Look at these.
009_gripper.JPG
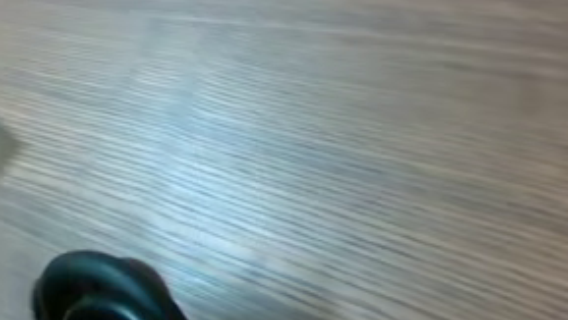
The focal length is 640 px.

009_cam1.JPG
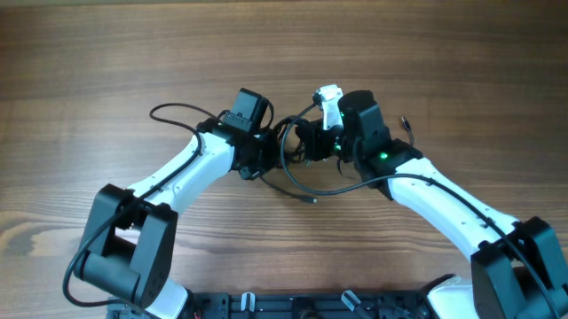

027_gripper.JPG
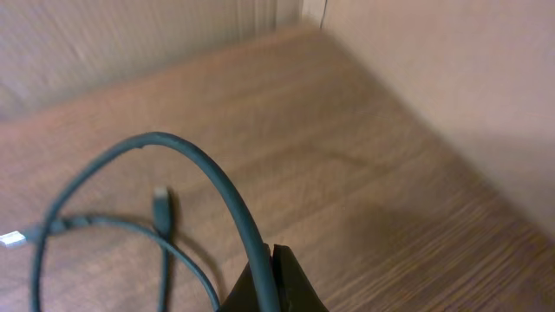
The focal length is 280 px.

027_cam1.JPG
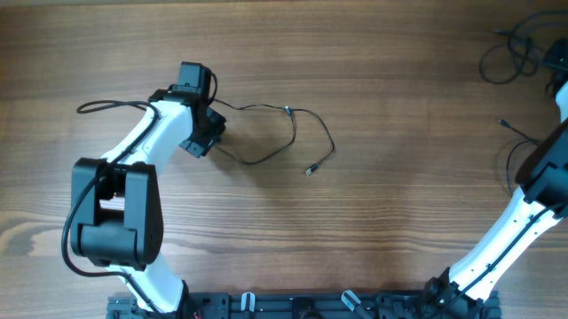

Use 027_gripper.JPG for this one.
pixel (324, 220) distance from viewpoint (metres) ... 0.186
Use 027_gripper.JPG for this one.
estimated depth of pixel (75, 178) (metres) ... 0.192
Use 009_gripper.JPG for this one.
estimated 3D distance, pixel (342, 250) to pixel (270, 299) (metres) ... 0.031
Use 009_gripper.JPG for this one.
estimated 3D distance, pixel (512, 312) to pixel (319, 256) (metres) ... 0.064
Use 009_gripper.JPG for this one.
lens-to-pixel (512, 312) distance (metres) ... 0.201
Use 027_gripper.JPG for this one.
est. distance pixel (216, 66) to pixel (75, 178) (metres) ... 0.142
